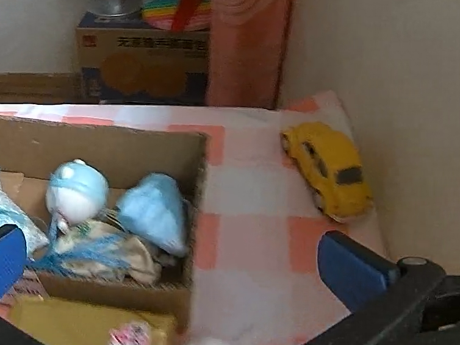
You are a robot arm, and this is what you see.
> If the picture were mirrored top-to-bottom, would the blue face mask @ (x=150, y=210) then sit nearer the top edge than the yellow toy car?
Yes
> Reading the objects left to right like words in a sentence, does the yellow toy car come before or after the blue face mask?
After
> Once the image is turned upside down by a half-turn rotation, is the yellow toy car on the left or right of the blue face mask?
Left
